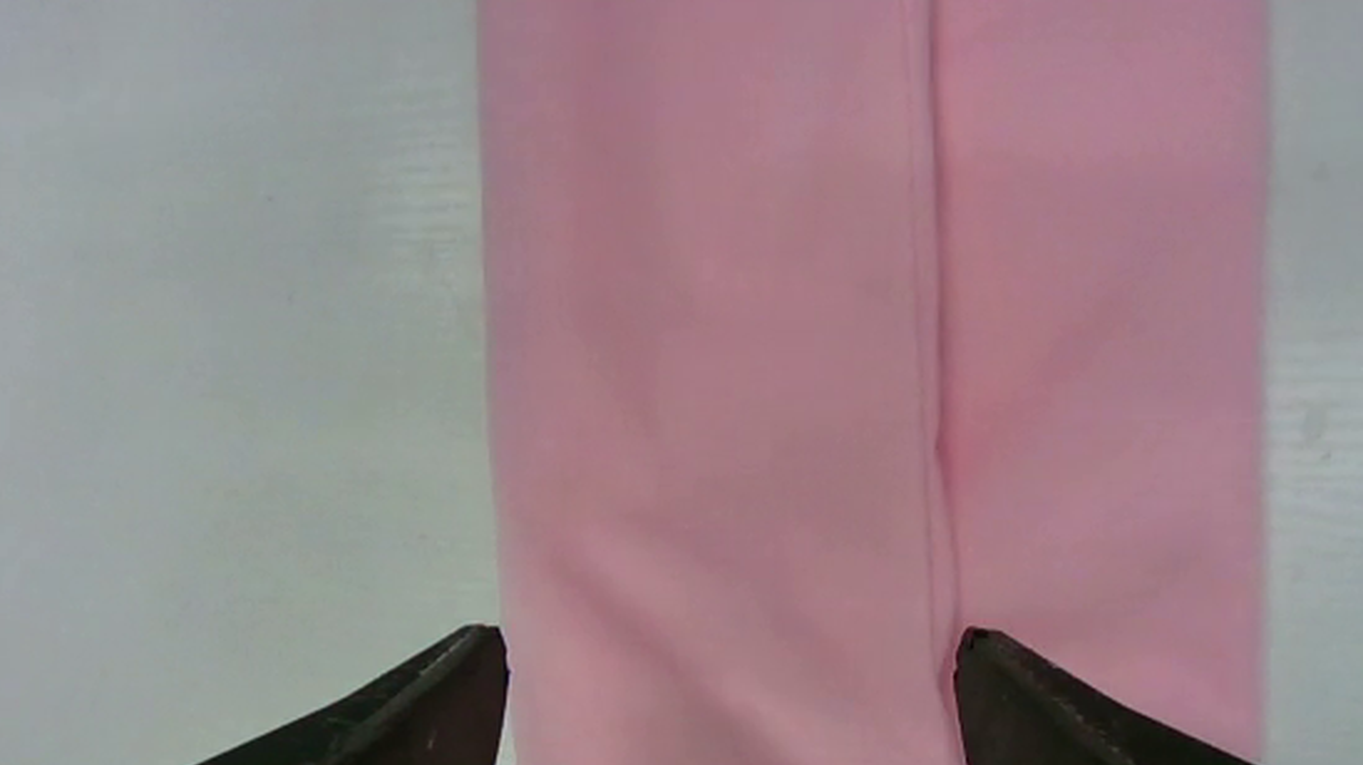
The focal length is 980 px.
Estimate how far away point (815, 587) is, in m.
0.212
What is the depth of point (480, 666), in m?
0.137
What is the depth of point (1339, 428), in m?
0.189
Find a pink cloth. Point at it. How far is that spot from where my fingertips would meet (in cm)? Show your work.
Where the fingertips would meet: pixel (726, 652), depth ≈ 14.9 cm
Pink cloth: pixel (875, 214), depth ≈ 20.8 cm
Forward = object depth − fingertip depth = 20.8 − 14.9 = 5.9 cm
Right of the fingertips ≈ 3.2 cm
Down from the fingertips ≈ -8.5 cm
Straight-line distance = √(forward² + right² + down²) = √(5.9² + 3.2² + (-8.5)²) = 10.8 cm
